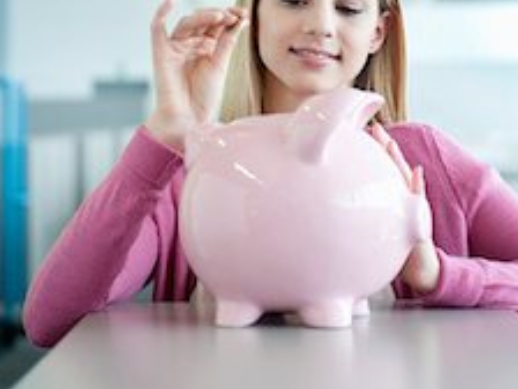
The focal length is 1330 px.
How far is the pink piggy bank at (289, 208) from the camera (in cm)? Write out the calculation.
Endpoints: (178, 210), (429, 210)
Physical span ≈ 23.5 cm
Span in the image = 429 - 178 = 251 px
Depth = focal length · physical span / span in the image = 1330 · 23.5 / 251 = 124.5 cm
